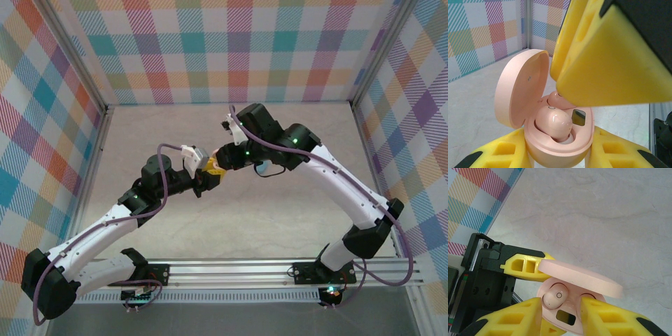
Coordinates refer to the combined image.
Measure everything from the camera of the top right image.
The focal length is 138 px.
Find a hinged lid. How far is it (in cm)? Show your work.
Pixel: (519, 91)
Endpoints: (509, 126), (531, 49)
Size in the image = √((531 - 509)² + (126 - 49)²) = 80 px
Physical size ≈ 4.2 cm
Depth = focal length × physical size / size in the image = 138 × 4.2 / 80 = 7.2 cm
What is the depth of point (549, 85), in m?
0.587
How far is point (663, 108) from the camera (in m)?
0.558
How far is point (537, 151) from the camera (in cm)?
6.3
